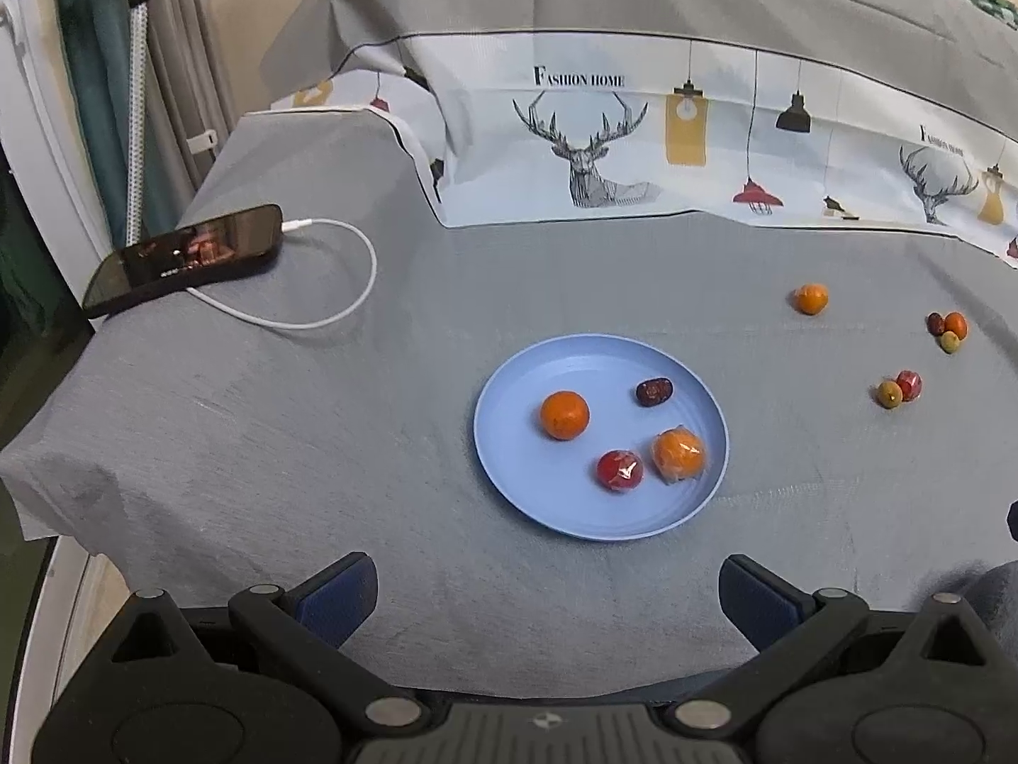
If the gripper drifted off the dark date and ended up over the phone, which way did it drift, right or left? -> Left.
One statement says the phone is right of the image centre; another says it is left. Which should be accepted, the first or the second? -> The second.
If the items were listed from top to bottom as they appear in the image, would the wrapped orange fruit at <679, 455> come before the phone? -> No.
